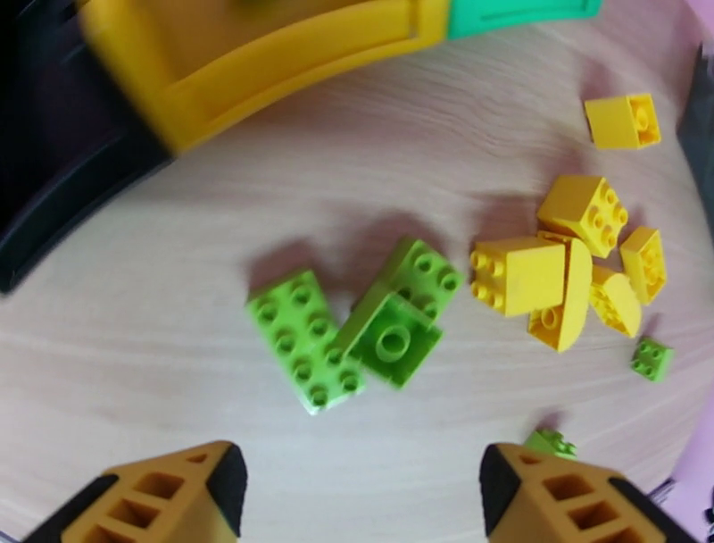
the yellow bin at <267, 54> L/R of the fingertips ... left
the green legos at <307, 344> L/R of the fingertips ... left
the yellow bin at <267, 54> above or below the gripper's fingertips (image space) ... above
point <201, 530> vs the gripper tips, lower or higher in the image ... lower
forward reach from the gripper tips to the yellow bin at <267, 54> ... 7.4 cm
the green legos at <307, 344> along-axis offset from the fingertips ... 7.4 cm
